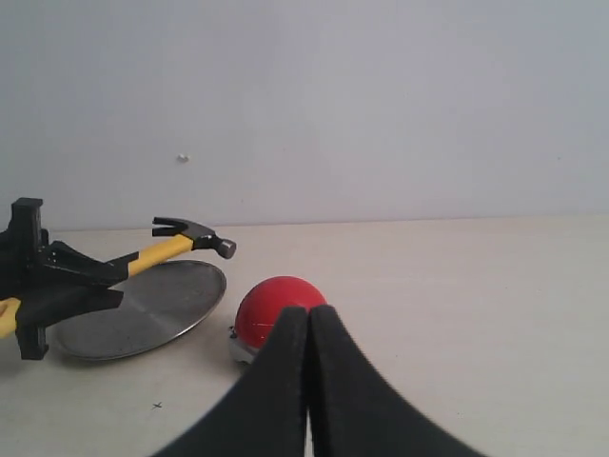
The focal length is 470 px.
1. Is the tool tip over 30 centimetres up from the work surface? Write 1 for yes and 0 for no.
0
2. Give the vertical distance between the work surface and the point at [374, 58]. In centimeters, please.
24.6 centimetres
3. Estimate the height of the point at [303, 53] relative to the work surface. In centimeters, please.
26.7 centimetres
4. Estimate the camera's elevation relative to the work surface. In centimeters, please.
29.8 centimetres
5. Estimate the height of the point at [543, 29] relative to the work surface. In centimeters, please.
25.0 centimetres
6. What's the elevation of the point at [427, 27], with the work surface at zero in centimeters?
27.4 centimetres
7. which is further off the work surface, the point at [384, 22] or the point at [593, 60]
the point at [384, 22]
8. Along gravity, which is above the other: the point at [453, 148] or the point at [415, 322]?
the point at [453, 148]
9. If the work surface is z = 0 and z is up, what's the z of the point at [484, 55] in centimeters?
22.9 centimetres
